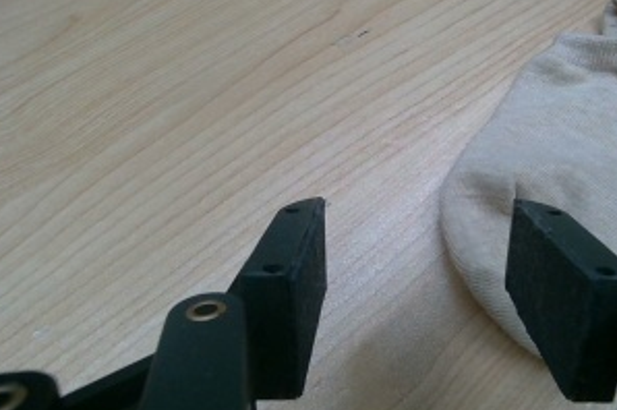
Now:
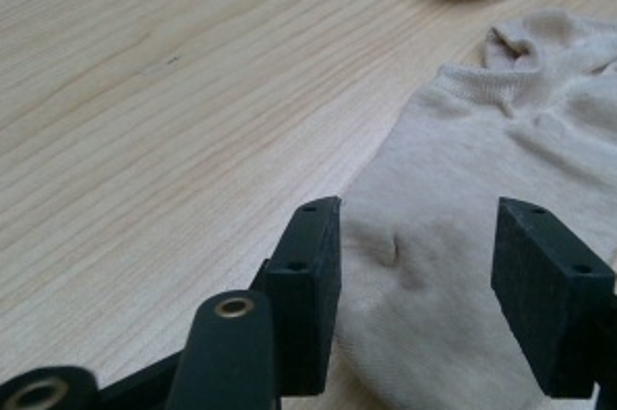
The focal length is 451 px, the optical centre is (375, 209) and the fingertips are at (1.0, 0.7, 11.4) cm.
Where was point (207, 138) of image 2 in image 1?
[404, 102]
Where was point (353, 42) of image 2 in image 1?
[532, 18]
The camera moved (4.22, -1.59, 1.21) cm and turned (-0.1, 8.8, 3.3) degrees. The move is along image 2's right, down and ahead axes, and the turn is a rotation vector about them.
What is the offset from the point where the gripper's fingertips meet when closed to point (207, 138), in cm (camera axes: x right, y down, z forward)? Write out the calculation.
Match in image 1: (404, 102)
Lens distortion: small
With the camera's turn undone = (404, 102) rotated by (0.1, -8.8, -3.3) degrees = (328, 101)
Shift in x = 328 - 207 = 121 px
Pixels from centre = 328 - 375 = -47 px
Depth = (focal length · move right - pixels from centre · move ahead) / shift = (451 · 4.22 - (-47) · 1.21) / 121 = (1903.22 - (-56.87)) / 121 = 1960.09 / 121 = 16.2 cm
Right of the camera = (x - centre x) · depth / focal length = (207 - 375) · 16.2 / 451 = -6.0 cm
Down from the camera = (y - centre y) · depth / focal length = (138 - 209) · 16.2 / 451 = -2.6 cm
Offset = (right, down, depth) - fingertips = (-6.0, -2.6, 16.2) - (1.0, 0.7, 11.4) = (-7.0, -3.3, 4.8) cm
If I closed now, would that point be between the fingertips? no
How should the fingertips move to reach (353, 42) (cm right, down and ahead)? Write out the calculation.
Match in image 1: (532, 18)
Lens distortion: small
With the camera's turn undone = (532, 18) rotated by (0.1, -8.8, -3.3) degrees = (447, 18)
Shift in x = 447 - 353 = 94 px
Pixels from centre = 447 - 375 = 72 px
Depth = (focal length · move right - pixels from centre · move ahead) / shift = (451 · 4.22 - 72 · 1.21) / 94 = (1903.22 - 87.12) / 94 = 1816.1 / 94 = 19.3 cm
Right of the camera = (x - centre x) · depth / focal length = (353 - 375) · 19.3 / 451 = -0.9 cm
Down from the camera = (y - centre y) · depth / focal length = (42 - 209) · 19.3 / 451 = -7.1 cm
Offset = (right, down, depth) - fingertips = (-0.9, -7.1, 19.3) - (1.0, 0.7, 11.4) = (-1.9, -7.8, 7.9) cm
If I closed now, would that point be between the fingertips? no
